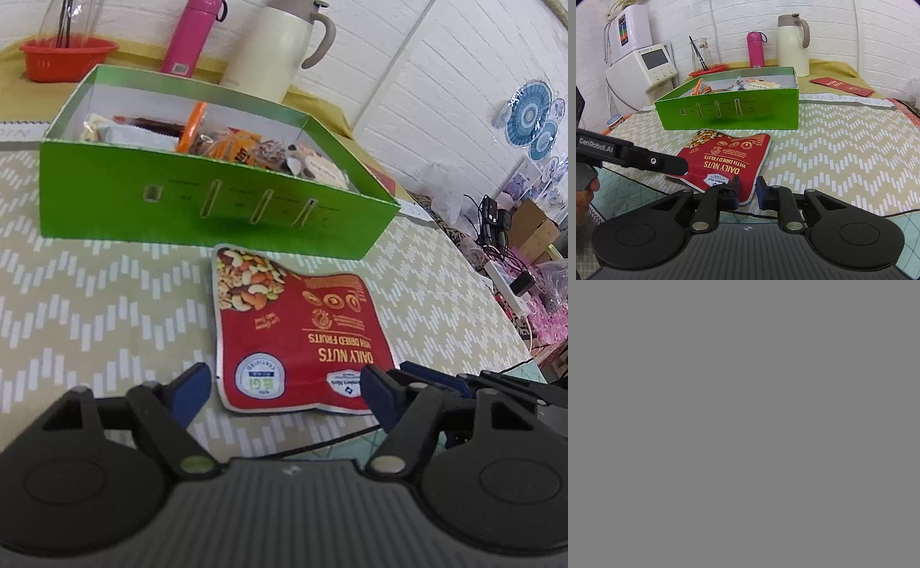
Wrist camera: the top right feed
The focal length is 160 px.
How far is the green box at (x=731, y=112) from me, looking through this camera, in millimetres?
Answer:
approximately 256 millimetres
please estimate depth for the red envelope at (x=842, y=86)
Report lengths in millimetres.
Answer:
approximately 419 millimetres
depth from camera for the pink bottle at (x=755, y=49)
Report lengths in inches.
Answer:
approximately 23.1 inches
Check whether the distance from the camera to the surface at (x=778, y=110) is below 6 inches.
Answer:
no
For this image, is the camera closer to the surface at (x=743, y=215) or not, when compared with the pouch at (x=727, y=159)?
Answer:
yes
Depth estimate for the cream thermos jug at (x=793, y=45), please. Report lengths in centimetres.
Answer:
approximately 50.3 centimetres
